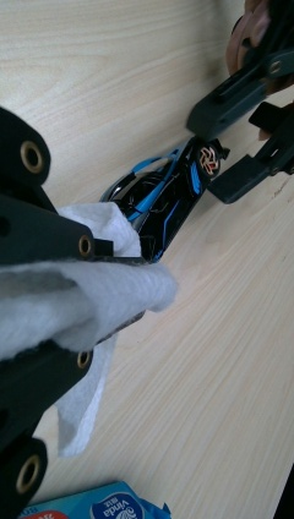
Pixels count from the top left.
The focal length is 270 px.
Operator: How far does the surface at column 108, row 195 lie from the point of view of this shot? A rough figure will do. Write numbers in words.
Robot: Eighteen centimetres.
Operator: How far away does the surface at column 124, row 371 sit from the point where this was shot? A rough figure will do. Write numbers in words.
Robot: Twenty centimetres.
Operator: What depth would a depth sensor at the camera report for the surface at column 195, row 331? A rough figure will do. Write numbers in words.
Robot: Twenty-five centimetres.
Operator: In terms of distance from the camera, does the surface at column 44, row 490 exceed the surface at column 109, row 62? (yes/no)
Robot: No.
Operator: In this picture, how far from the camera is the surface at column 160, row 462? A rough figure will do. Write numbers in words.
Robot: Twenty-two centimetres.
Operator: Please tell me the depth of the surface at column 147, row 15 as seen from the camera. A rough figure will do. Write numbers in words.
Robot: Twenty-one centimetres.
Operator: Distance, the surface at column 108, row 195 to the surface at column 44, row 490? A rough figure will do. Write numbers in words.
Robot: Nineteen centimetres.
